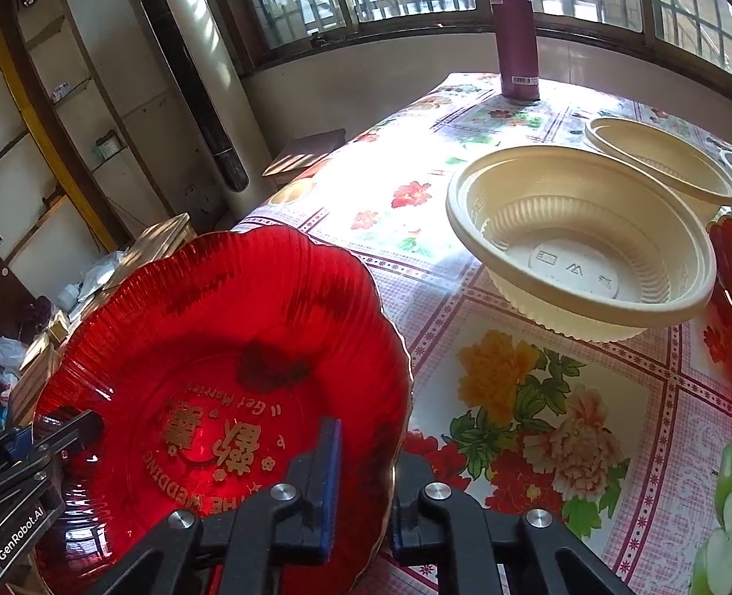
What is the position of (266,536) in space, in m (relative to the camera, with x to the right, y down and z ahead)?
(-0.021, 0.050, 0.055)

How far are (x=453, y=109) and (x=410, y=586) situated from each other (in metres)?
0.481

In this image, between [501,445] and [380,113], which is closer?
[501,445]

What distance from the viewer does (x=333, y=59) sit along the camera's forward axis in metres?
1.297

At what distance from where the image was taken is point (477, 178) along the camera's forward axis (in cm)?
17.2

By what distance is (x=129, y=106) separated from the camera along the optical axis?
1.239 m

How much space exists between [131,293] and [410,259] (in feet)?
0.569

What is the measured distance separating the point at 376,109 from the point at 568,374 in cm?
159.2

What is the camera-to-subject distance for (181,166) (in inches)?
64.84

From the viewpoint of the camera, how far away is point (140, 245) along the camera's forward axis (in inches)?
43.03

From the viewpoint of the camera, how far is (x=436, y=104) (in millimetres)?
405

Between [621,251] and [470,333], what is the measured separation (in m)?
0.123

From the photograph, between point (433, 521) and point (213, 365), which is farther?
point (213, 365)

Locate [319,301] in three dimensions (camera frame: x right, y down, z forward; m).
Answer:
(-0.023, 0.002, 0.164)

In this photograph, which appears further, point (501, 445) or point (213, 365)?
point (213, 365)

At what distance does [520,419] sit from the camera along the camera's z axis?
11.9cm

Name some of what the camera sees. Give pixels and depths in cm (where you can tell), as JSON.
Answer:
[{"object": "purple bottle", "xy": [513, 35]}, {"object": "table", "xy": [566, 428], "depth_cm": 11.1}]

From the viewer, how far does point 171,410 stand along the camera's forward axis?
15.6 cm
